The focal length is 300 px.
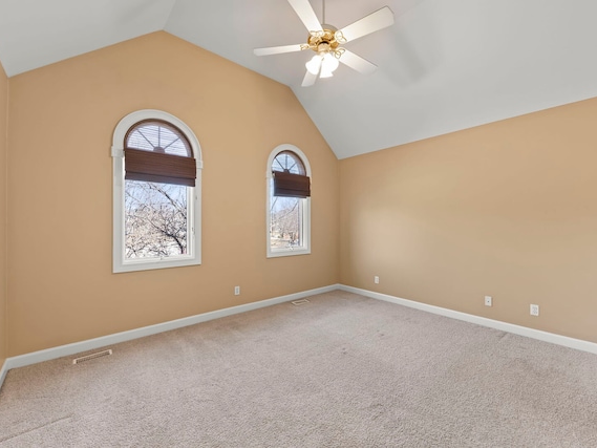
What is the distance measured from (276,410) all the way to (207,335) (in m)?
1.57

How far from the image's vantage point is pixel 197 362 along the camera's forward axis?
107 inches

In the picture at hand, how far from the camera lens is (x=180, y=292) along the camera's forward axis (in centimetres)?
359

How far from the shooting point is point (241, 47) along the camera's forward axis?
3670 millimetres

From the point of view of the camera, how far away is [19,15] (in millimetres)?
2082

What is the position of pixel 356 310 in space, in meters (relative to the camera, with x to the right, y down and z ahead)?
(0.82, 1.21, 4.14)

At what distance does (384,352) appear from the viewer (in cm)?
282

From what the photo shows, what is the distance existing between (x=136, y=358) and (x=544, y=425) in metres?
3.16

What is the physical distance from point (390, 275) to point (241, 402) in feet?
9.95

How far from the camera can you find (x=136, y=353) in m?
2.92

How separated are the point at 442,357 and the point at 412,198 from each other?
221cm

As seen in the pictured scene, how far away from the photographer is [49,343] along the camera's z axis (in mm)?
2844

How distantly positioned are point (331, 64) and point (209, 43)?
187 centimetres

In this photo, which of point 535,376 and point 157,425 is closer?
point 157,425

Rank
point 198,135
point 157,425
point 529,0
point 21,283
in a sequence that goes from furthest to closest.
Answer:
1. point 198,135
2. point 21,283
3. point 529,0
4. point 157,425

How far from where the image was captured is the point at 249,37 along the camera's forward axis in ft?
11.3

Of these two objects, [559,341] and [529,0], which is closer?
[529,0]

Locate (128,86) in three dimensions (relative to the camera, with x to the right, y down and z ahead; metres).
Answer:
(-1.77, -1.44, 3.22)

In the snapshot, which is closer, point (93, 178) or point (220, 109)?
point (93, 178)

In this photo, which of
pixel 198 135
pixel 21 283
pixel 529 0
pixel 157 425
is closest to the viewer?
pixel 157 425

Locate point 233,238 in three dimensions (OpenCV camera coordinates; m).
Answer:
(-0.86, 0.20, 4.02)

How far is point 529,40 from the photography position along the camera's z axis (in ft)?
8.35

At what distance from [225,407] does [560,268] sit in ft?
11.0
